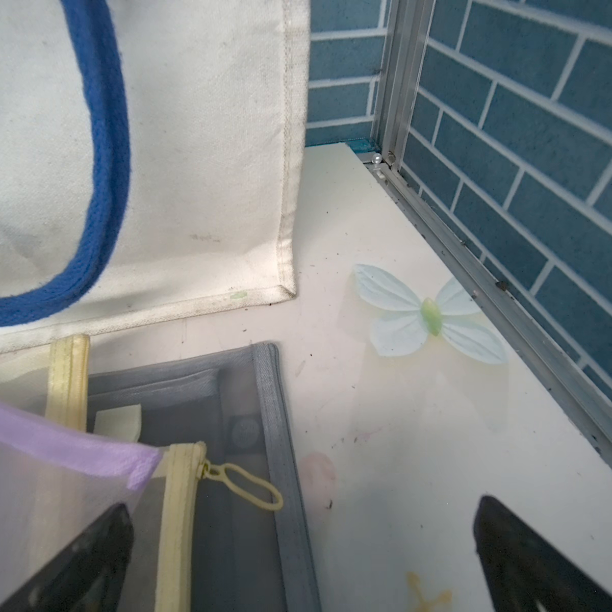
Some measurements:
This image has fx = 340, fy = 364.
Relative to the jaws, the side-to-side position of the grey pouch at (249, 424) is 1 inch left.
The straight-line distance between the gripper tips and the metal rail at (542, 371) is 9 inches.
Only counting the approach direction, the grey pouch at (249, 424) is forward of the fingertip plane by 3 inches.
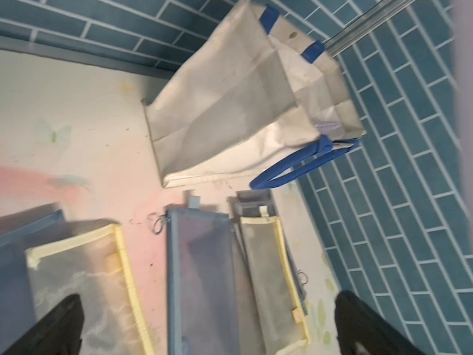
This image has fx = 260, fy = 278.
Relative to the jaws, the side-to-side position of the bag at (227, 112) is 1 inch right.
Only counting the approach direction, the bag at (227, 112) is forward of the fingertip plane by 11 inches.
